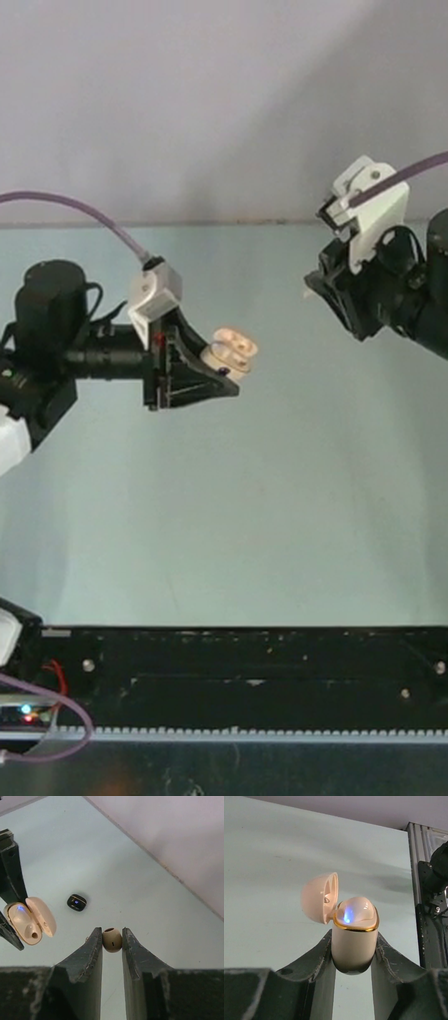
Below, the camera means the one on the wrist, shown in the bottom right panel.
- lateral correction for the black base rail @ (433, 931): right
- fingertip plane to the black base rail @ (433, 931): 198 mm
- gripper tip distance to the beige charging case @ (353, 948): 58 mm
